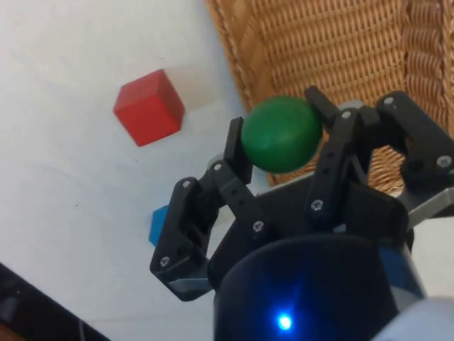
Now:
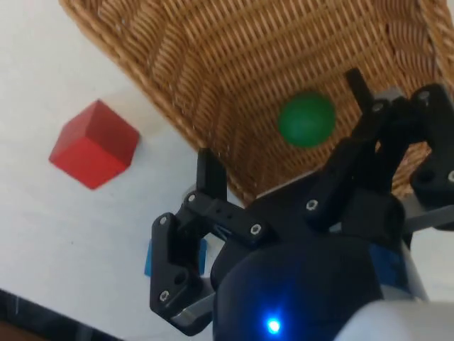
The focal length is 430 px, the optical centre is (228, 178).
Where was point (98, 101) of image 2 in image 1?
[162, 71]
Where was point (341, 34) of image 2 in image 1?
[373, 53]
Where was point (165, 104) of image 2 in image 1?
[242, 74]
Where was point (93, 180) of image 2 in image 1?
[144, 137]
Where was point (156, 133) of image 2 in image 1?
[198, 110]
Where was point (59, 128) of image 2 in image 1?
[115, 88]
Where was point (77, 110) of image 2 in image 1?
[138, 75]
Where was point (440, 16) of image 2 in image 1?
[453, 48]
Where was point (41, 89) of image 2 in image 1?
[114, 50]
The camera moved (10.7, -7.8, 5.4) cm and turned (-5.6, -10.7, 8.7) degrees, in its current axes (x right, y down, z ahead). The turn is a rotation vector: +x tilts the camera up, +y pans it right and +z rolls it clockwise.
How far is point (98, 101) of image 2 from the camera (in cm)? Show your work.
In image 1: (162, 71)
Lens distortion: small
Without the rotation = (162, 71) rotated by (5.6, 10.7, -8.7) degrees = (223, 33)
Shift in x = 223 - 98 = 125 px
Pixels from centre = 223 - 228 = -5 px
Depth = (focal length * move right - pixels from centre * move ahead) / shift = (430 * 10.7 - (-5) * 5.4) / 125 = (4601 - (-27)) / 125 = 4628 / 125 = 37.0 cm
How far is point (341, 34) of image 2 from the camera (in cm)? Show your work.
In image 1: (373, 53)
Lens distortion: small
Without the rotation = (373, 53) rotated by (5.6, 10.7, -8.7) degrees = (450, -37)
Shift in x = 450 - 341 = 109 px
Pixels from centre = 450 - 228 = 222 px
Depth = (focal length * move right - pixels from centre * move ahead) / shift = (430 * 10.7 - 222 * 5.4) / 109 = (4601 - 1198.8) / 109 = 3402.2 / 109 = 31.2 cm
